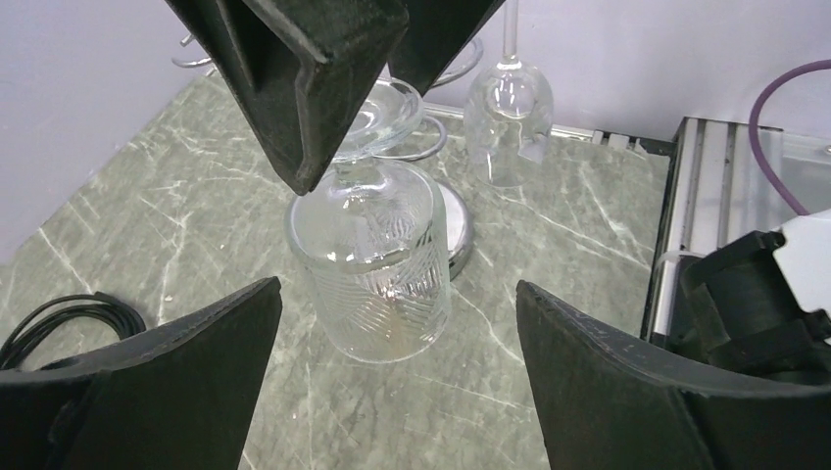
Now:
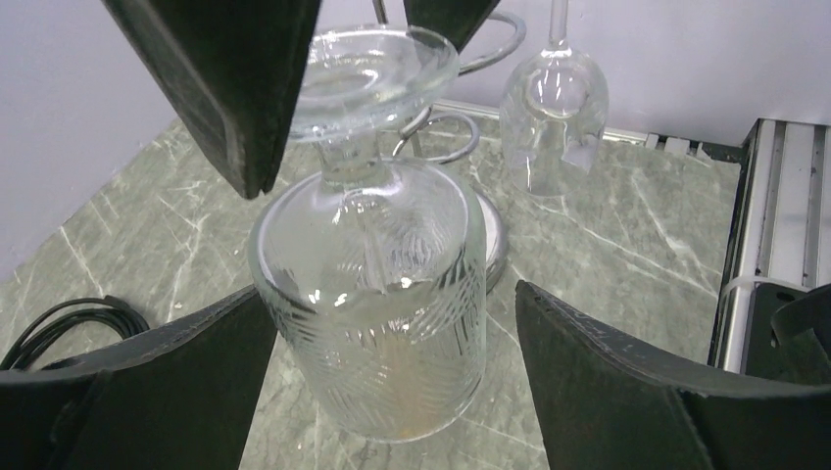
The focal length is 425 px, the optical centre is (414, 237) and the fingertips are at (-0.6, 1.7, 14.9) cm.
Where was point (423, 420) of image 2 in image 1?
[405, 347]
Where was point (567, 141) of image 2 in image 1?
[522, 140]
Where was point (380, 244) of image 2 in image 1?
[374, 222]
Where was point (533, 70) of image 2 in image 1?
[491, 78]
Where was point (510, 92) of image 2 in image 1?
[471, 98]
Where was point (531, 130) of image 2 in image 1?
[490, 131]
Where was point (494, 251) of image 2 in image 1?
[462, 237]
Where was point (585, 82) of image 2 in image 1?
[534, 90]
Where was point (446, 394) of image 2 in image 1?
[419, 328]
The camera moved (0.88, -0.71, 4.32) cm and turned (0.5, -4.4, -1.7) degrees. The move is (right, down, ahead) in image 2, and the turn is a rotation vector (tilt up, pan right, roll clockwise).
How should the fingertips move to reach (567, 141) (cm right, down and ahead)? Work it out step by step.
Same point in image 1: (522, 140)
Lens distortion: small
Corrected for the turn = (522, 140) rotated by (-0.5, 4.4, 1.7) degrees = (560, 145)
Disparity in x = 560 - 567 = -7 px, too small to triangulate
Depth ≈ 28.5 cm
Right of the camera ≈ 10.4 cm
Down from the camera ≈ -6.5 cm
Offset = (right, down, depth) - fingertips = (10.4, -6.5, 28.5) - (-0.6, 1.7, 14.9) = (11.0, -8.2, 13.6) cm
Between the fingers? no
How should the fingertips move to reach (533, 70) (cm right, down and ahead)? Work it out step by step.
Same point in image 1: (491, 78)
Lens distortion: small, but the shift is too small to rely on once the turn is undone
Depth ≈ 25.7 cm
Right of the camera = (x - centre x) × depth / focal length = (533 - 414) × 25.7 / 425 = 7.2 cm
Down from the camera = (y - centre y) × depth / focal length = (70 - 237) × 25.7 / 425 = -10.1 cm
Offset = (right, down, depth) - fingertips = (7.2, -10.1, 25.7) - (-0.6, 1.7, 14.9) = (7.8, -11.8, 10.8) cm
Between the fingers? no
